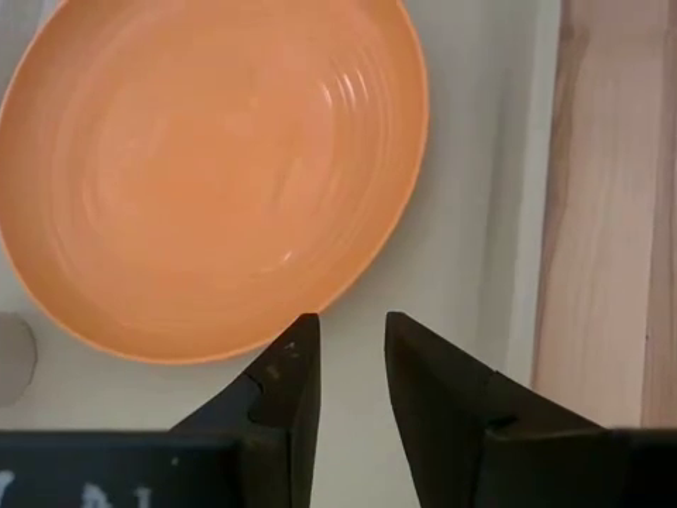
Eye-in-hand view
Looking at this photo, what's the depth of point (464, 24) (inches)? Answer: 10.1
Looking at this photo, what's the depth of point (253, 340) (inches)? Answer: 8.5
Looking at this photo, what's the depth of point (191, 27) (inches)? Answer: 11.0
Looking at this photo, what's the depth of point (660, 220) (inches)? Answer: 8.7
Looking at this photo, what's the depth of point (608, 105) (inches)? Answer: 9.3
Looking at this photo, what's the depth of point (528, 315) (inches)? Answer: 8.4
